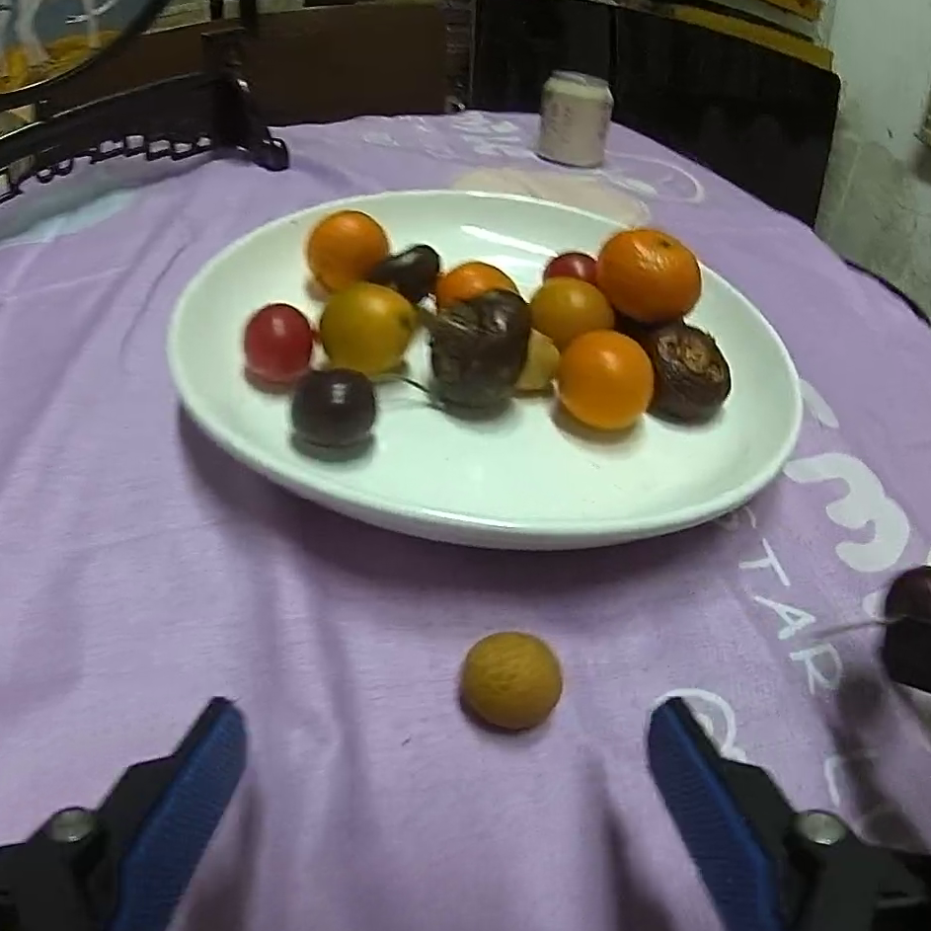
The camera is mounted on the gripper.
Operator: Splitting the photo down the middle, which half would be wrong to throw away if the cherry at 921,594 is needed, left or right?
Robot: right
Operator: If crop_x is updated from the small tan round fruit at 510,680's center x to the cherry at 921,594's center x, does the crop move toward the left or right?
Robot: right
